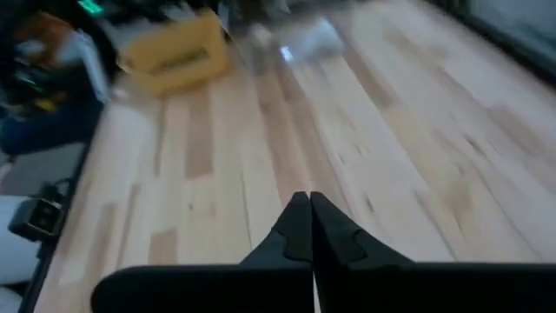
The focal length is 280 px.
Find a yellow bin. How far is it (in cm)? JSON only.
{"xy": [174, 54], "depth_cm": 64.2}
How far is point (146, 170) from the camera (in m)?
0.433
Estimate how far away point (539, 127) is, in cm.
34.6
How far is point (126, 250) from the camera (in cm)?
35.1
